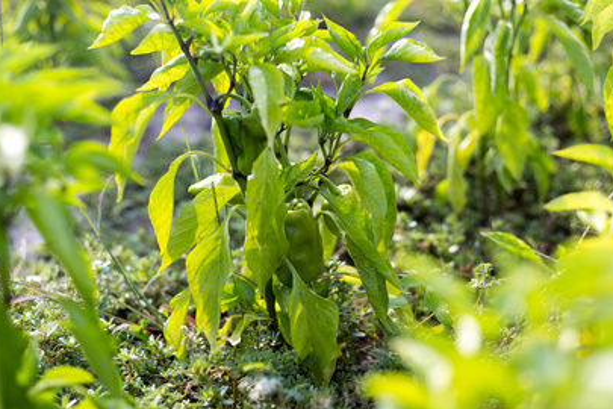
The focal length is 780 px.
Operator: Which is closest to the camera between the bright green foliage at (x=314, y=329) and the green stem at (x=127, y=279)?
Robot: the bright green foliage
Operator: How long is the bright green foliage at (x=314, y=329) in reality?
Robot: 0.113 m
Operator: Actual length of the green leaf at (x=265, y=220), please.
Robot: 0.119 m
